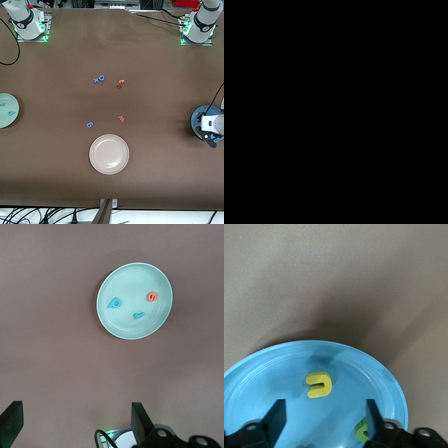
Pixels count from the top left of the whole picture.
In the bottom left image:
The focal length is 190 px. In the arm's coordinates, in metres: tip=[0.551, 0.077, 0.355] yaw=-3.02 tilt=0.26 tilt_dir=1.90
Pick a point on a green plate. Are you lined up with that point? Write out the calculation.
Green plate: at (106, 314)
Spot straight below the gripper: (78, 313)
Error right in the image ≈ 0.076 m
Error up in the image ≈ -0.004 m
Image right, in the arm's axes = (cos(yaw), sin(yaw)) = (cos(-3.02), sin(-3.02)) = (-0.993, -0.121)
Image up, in the arm's axes = (-sin(yaw), cos(yaw)) = (0.121, -0.993)
Move = error right × image right + error up × image up = 0.076 × (-0.993, -0.121) + (-0.004) × (0.121, -0.993) = (-0.076, -0.005) m
Target = tip + move = (0.551, 0.077) + (-0.076, -0.005) = (0.475, 0.072) m
Distance to move = √((-0.076)² + (-0.005)²) = 0.076 m
Lined up (within 0.02 m)? 0.076 ≥ 0.02, so no
